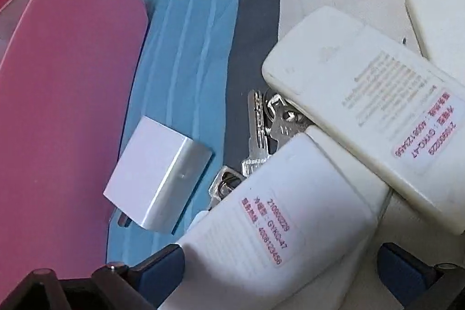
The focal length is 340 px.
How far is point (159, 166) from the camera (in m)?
0.182
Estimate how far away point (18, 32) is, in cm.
14.4
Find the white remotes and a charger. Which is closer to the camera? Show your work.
White remotes: at (390, 115), depth ≈ 13.7 cm
Charger: at (158, 174), depth ≈ 18.1 cm
Compare the depths: 13.7 < 18.1
Closer to the camera: white remotes
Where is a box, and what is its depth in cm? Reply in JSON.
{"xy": [48, 110], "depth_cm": 17.1}
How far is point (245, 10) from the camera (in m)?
0.224
